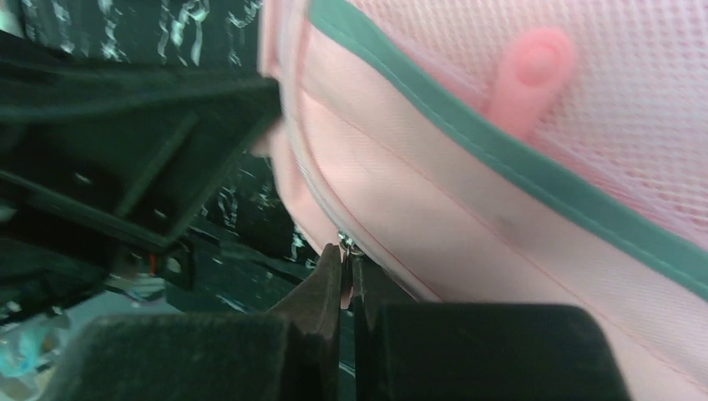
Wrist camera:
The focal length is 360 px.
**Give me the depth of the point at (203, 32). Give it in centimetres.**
32cm.

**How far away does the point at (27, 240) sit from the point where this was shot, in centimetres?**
12cm.

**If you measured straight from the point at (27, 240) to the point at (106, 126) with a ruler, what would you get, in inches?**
2in.

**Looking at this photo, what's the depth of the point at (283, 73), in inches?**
5in.

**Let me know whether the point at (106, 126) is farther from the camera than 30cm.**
No.

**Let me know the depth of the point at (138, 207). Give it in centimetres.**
14cm.

